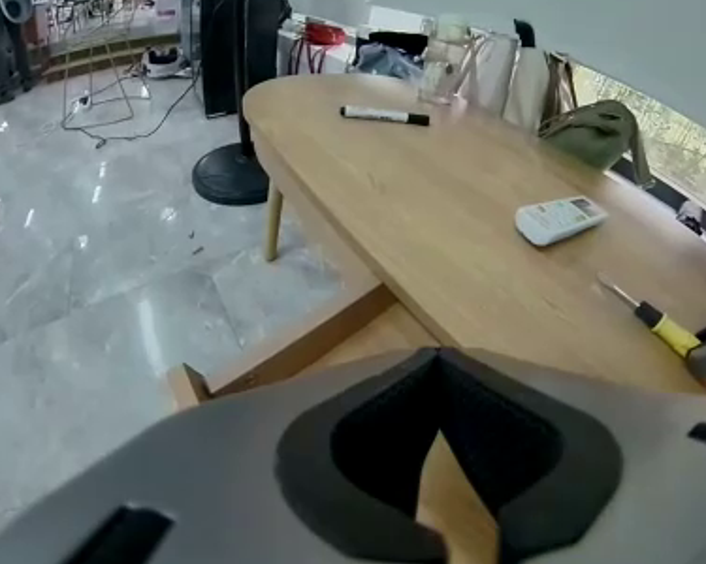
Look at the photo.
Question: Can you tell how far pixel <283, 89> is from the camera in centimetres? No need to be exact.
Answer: 45 centimeters

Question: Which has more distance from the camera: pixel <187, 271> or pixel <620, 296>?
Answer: pixel <187, 271>

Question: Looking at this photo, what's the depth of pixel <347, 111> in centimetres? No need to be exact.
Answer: 38 centimeters

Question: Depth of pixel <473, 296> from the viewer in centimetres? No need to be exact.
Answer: 20 centimeters

